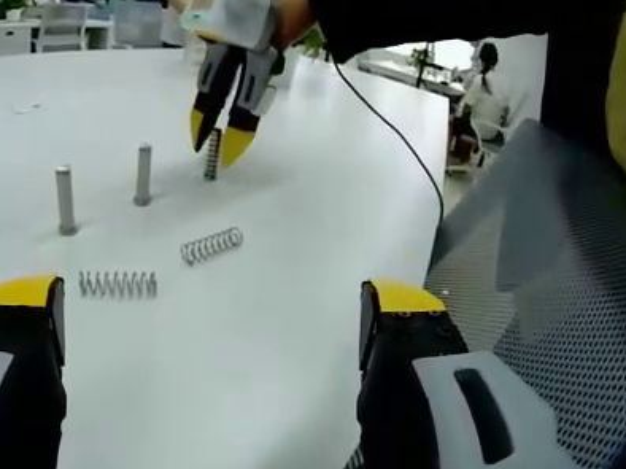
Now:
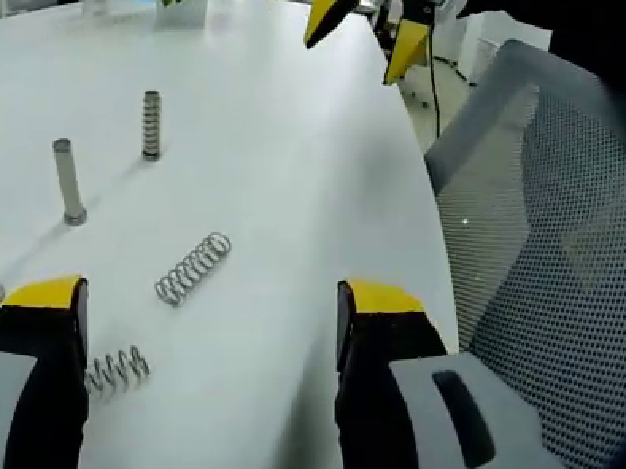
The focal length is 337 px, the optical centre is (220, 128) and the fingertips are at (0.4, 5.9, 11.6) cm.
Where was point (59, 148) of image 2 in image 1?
[142, 152]
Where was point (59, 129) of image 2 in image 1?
[145, 144]
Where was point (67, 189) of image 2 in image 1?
[141, 181]
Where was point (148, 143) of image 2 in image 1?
[209, 167]
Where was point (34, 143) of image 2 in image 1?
[122, 149]
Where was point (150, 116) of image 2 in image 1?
[213, 147]
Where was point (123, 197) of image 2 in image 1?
[180, 196]
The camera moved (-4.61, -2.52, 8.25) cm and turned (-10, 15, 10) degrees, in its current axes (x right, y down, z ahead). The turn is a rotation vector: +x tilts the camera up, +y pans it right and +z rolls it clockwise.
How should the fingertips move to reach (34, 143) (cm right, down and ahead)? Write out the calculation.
Match in image 1: (122, 149)
Lens distortion: noticeable, but triangulation still works here
Without the rotation = (122, 149) rotated by (10, -15, -10) degrees = (17, 116)
Parallax in y = 116 - 143 = -27 px
Pixels from centre = 116 - 128 = -12 px
Depth = (focal length × move down - pixels from centre × move ahead) / parallax = (337 × (-2.52) - (-12) × 8.25) / (-27) = (-849.24 - (-99)) / (-27) = -750.24 / (-27) = 27.8 cm
Right of the camera ≈ -17.2 cm
Down from the camera ≈ 1.4 cm
From the fingertips = (right, down, depth) - fingertips = (-17.2, 1.4, 27.8) - (0.4, 5.9, 11.6) = (-17.6, -4.5, 16.2) cm
Between the fingers? no
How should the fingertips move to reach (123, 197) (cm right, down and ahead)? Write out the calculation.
Match in image 1: (180, 196)
Lens distortion: small
Without the rotation = (180, 196) rotated by (10, -15, -10) degrees = (96, 153)
Parallax in y = 153 - 197 = -44 px
Pixels from centre = 153 - 128 = 25 px
Depth = (focal length × move down - pixels from centre × move ahead) / parallax = (337 × (-2.52) - 25 × 8.25) / (-44) = (-849.24 - 206.25) / (-44) = -1055.49 / (-44) = 24.0 cm
Right of the camera ≈ -7.2 cm
Down from the camera ≈ 5.2 cm
From the fingertips = (right, down, depth) - fingertips = (-7.2, 5.2, 24.0) - (0.4, 5.9, 11.6) = (-7.6, -0.7, 12.4) cm
Between the fingers? no
